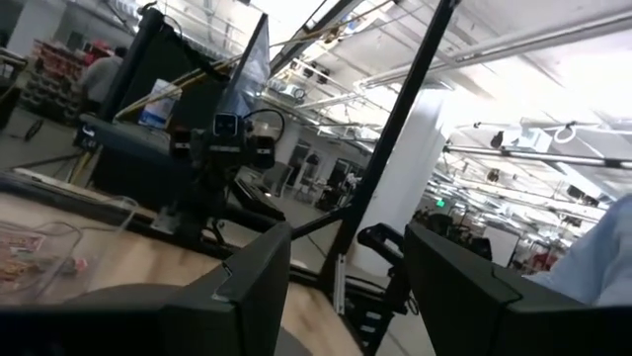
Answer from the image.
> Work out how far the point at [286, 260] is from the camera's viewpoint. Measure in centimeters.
around 9.6 cm
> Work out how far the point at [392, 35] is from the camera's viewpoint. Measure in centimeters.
around 250.9 cm
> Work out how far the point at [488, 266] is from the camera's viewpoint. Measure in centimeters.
around 7.4 cm
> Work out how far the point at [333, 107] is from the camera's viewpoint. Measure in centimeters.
around 360.4 cm
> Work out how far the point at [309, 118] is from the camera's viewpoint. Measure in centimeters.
around 371.3 cm
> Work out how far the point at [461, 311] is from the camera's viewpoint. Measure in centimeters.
around 7.0 cm
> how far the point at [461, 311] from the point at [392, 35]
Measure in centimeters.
around 276.3 cm
